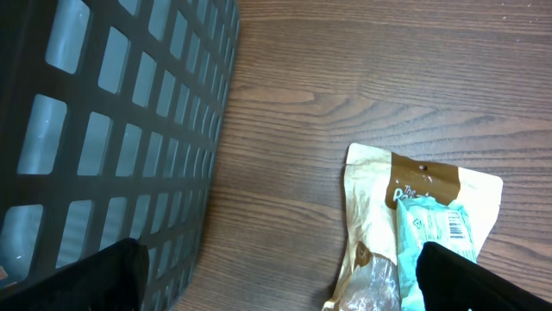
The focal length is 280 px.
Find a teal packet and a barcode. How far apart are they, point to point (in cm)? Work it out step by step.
Teal packet: pixel (432, 221), depth: about 24.6 cm
Barcode: pixel (454, 220), depth: about 25.3 cm
Gap in the image plane: about 2.5 cm
Depth gap = 25.3 - 24.6 = 0.7 cm
Distance = sqrt(gap in the image plane^2 + depth gap^2) = sqrt(2.5^2 + 0.7^2) = 2.6 cm
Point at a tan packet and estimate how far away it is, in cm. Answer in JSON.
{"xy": [388, 177], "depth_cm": 27.3}
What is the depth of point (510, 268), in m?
0.272
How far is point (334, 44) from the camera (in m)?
0.319
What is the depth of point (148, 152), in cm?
15.4
